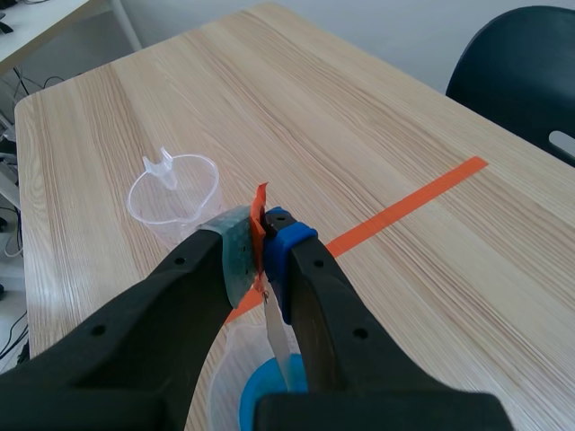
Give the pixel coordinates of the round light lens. not in frame
